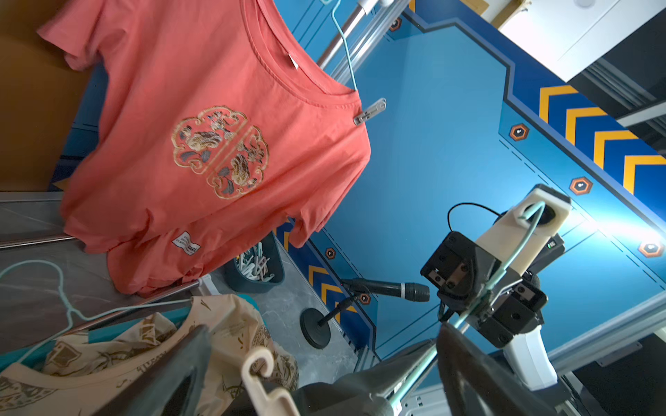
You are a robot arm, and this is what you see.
(1) I want to know the distance between the gripper fingertips and the printed beige shirt at x=223, y=325. (in cm) A rough figure will do.
Solution: 42 centimeters
